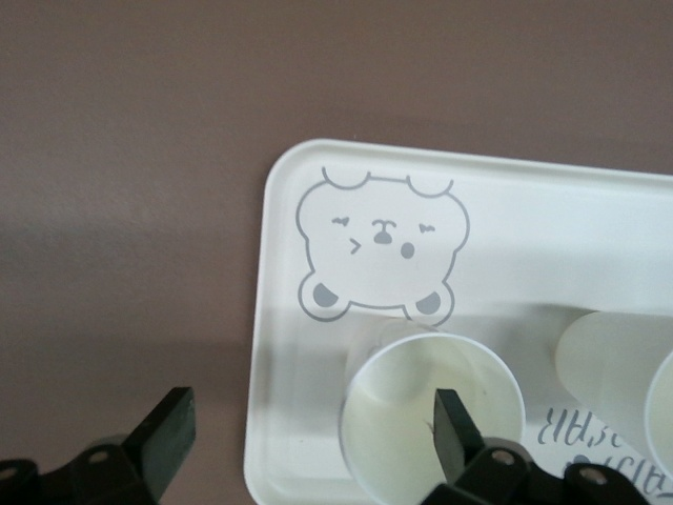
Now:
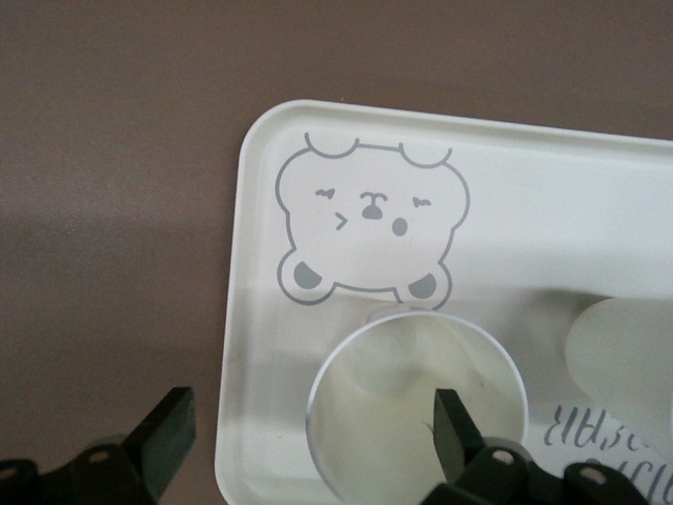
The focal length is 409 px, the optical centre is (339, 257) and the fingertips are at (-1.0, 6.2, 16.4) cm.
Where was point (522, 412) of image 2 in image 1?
[520, 417]
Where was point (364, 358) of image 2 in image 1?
[377, 370]
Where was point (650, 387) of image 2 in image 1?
[628, 393]
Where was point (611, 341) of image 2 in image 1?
[597, 350]
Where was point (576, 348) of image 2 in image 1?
[566, 357]
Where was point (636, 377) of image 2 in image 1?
[617, 384]
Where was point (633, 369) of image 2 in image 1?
[614, 377]
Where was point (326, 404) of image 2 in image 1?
[347, 412]
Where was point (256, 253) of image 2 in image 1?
[279, 275]
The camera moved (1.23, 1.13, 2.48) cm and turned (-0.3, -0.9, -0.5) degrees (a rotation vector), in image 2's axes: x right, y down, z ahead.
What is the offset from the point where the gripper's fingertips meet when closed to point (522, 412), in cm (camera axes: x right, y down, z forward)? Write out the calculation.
Match in image 1: (520, 417)
Lens distortion: small
Without the rotation = (520, 417) rotated by (0.3, 0.9, 0.5) degrees = (526, 417)
Shift in y = 417 - 412 = 5 px, too small to triangulate
Depth ~ 15.8 cm
Right of the camera = (x - centre x) * depth / focal length = (522 - 339) * 15.8 / 409 = 7.1 cm
Down from the camera = (y - centre y) * depth / focal length = (412 - 257) * 15.8 / 409 = 6.0 cm
Offset = (right, down, depth) - fingertips = (7.1, 6.0, 15.8) - (-1.0, 6.2, 16.4) = (8.1, -0.2, -0.6) cm
Is that point where the fingertips would close? no
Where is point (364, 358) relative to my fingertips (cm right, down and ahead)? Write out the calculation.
Match in image 1: (377, 370)
Lens distortion: small
Without the rotation = (377, 370) rotated by (0.3, 0.9, 0.5) degrees = (382, 368)
Shift in x = 382 - 364 = 18 px
Pixels from centre = 382 - 339 = 43 px
Depth = (focal length * move right - pixels from centre * move ahead) / shift = (409 * 1.23 - 43 * 2.48) / 18 = (503.07 - 106.64) / 18 = 396.43 / 18 = 22.0 cm
Right of the camera = (x - centre x) * depth / focal length = (364 - 339) * 22.0 / 409 = 1.3 cm
Down from the camera = (y - centre y) * depth / focal length = (358 - 257) * 22.0 / 409 = 5.4 cm
Offset = (right, down, depth) - fingertips = (1.3, 5.4, 22.0) - (-1.0, 6.2, 16.4) = (2.3, -0.8, 5.6) cm
Is that point where the fingertips would close? no
